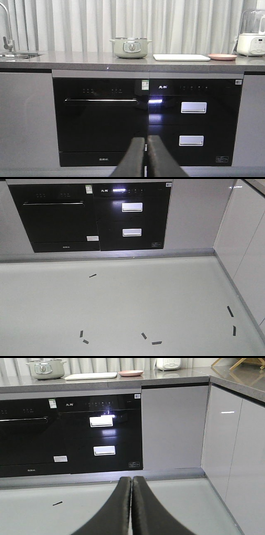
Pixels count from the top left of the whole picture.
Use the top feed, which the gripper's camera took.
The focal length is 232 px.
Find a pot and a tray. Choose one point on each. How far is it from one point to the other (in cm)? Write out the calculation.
Pot: pixel (130, 47), depth ~ 155.0 cm
Tray: pixel (181, 58), depth ~ 163.9 cm
Difference in the image plane ~ 35.9 cm
Depth difference = 163.9 - 155.0 = 8.9 cm
Total distance = sqrt(difference in the image plane**2 + depth difference**2) = sqrt(35.9**2 + 8.9**2) = 37.0 cm
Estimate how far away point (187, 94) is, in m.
1.478
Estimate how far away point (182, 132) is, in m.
1.552
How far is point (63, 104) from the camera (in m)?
1.445
